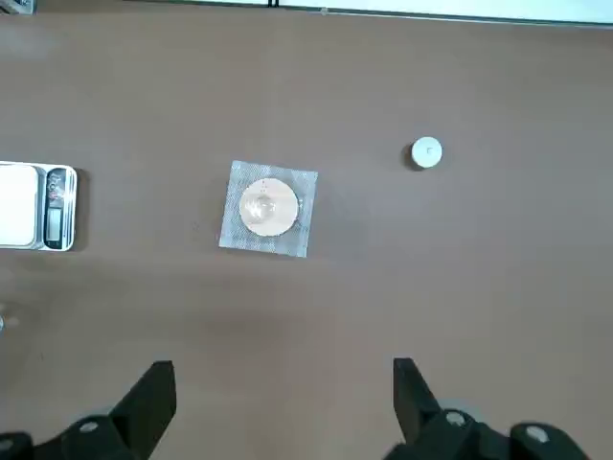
The small white cap at x=426, y=150 has a width of 5 cm.
The distance from the camera to the balance is 63 cm.
The estimated distance from the balance at x=39, y=192 to the small white cap at x=426, y=150 is 67 cm.
